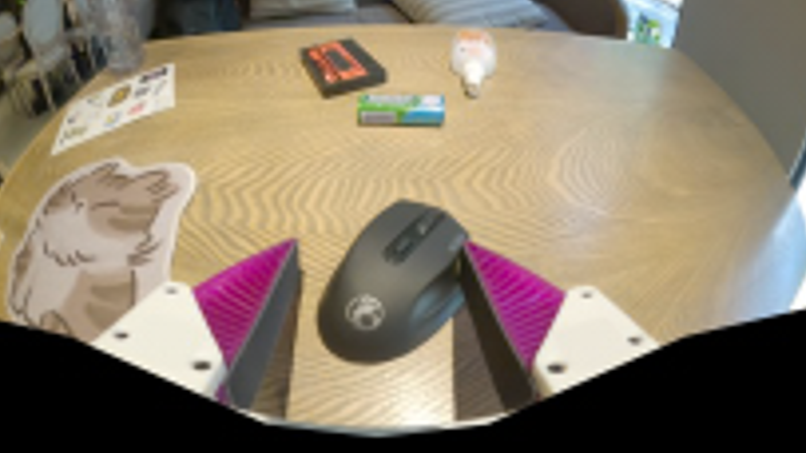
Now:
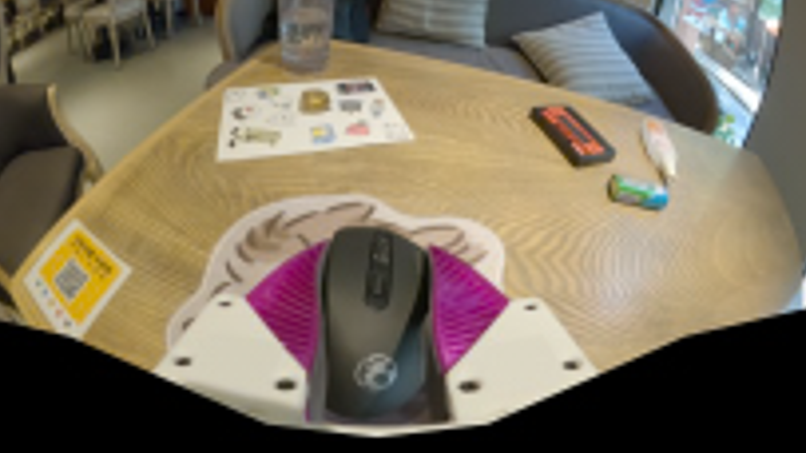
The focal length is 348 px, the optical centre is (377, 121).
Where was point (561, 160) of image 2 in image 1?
[314, 94]
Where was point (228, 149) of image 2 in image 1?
[58, 146]
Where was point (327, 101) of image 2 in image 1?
[128, 92]
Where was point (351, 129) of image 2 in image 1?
[132, 110]
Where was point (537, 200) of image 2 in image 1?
[258, 136]
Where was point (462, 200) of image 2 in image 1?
[183, 148]
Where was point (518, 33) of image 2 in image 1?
out of view
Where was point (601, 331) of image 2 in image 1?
hidden
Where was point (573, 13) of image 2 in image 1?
out of view
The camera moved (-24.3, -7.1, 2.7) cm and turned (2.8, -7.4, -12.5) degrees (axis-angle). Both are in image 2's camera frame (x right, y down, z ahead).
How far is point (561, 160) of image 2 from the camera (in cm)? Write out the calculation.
In image 1: (314, 94)
Lens distortion: too large to triangulate
Estimated depth ~ 38.2 cm
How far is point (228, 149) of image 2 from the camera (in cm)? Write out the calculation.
In image 1: (58, 146)
Lens distortion: too large to triangulate
Estimated depth ~ 35.1 cm
